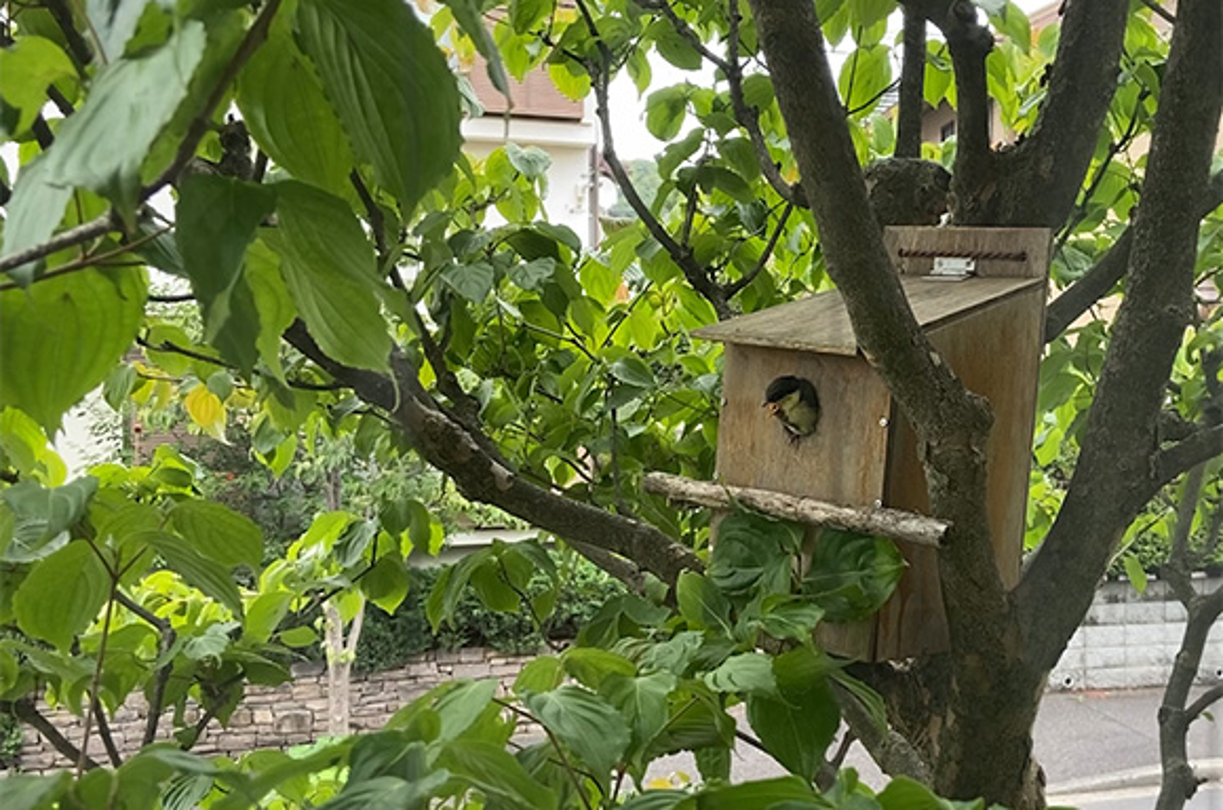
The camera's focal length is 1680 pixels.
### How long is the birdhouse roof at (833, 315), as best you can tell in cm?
22.4

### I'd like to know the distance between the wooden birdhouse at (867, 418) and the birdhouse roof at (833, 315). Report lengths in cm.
7.5

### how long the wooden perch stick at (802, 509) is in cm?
19.0

